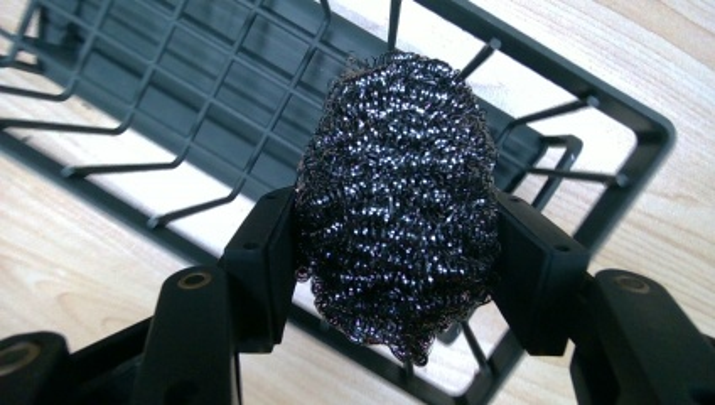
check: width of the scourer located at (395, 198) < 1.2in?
no
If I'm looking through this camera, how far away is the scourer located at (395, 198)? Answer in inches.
3in
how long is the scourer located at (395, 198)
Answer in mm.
66mm
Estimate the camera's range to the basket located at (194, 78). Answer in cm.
17cm
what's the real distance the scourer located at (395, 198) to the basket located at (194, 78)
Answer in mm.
137mm
